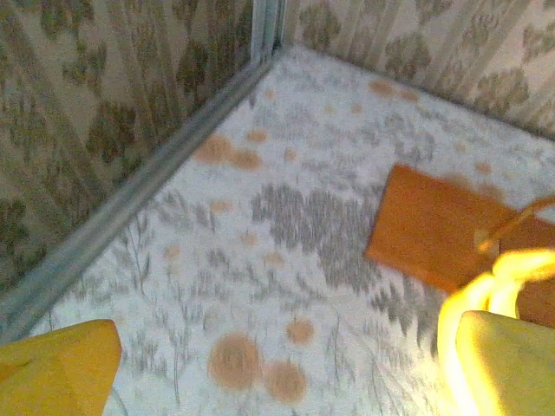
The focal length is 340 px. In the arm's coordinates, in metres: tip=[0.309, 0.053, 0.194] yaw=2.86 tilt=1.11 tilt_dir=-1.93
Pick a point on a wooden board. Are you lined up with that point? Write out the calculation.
Wooden board: pixel (428, 218)
Spot straight below the gripper: (248, 411)
Error right in the image ≈ 0.166 m
Error up in the image ≈ 0.163 m
Image right, in the arm's axes = (cos(yaw), sin(yaw)) = (cos(2.86), sin(2.86)) = (-0.961, 0.278)
Image up, in the arm's axes = (-sin(yaw), cos(yaw)) = (-0.278, -0.961)
Move = error right × image right + error up × image up = 0.166 × (-0.961, 0.278) + 0.163 × (-0.278, -0.961) = (-0.205, -0.110) m
Goal = tip + move = (0.309, 0.053) + (-0.205, -0.110) = (0.104, -0.057) m
Length of the move = √((-0.205)² + (-0.110)²) = 0.233 m
Lined up (within 0.02 m)? 0.233 ≥ 0.02, so no
